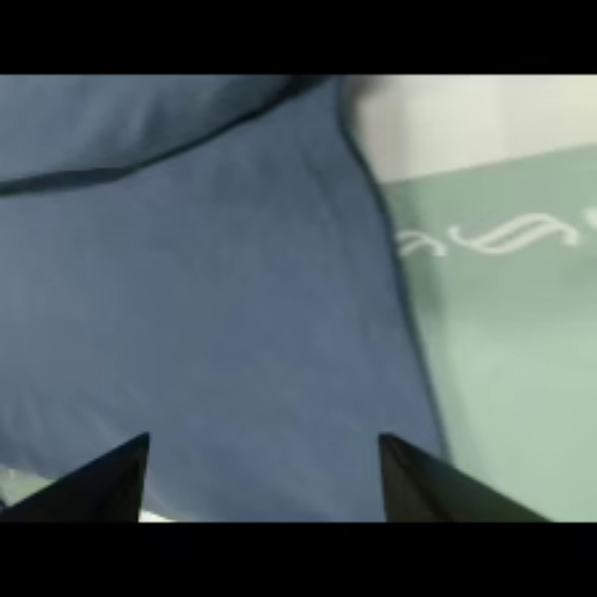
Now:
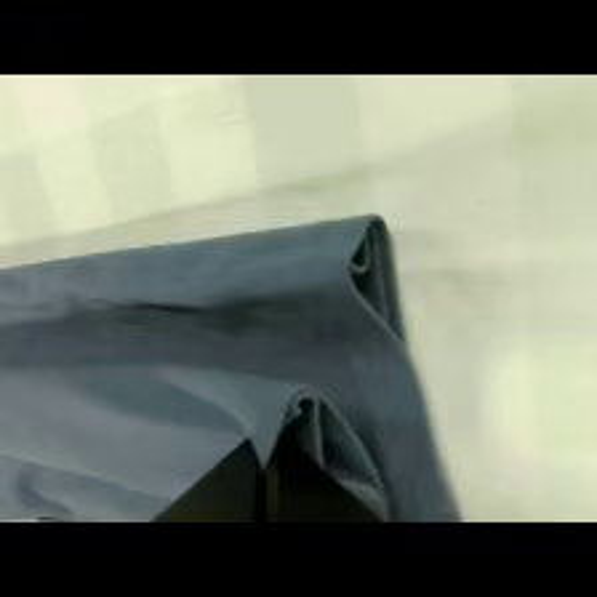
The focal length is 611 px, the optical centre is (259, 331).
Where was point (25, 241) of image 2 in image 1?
out of view
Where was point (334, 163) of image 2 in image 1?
out of view
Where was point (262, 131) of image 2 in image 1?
out of view
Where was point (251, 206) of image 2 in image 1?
out of view
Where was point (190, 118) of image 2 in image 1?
out of view
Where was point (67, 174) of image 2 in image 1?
out of view
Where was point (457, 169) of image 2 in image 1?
out of view
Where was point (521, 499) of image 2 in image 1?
out of view
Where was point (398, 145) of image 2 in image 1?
out of view
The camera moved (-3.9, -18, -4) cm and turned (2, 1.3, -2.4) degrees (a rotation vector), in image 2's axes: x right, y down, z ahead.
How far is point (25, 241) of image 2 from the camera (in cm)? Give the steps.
In image 1: out of view, so can't triangulate
Estimated depth ≈ 29.3 cm
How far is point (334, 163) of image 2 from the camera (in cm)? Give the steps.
In image 1: out of view, so can't triangulate
Estimated depth ≈ 18.2 cm
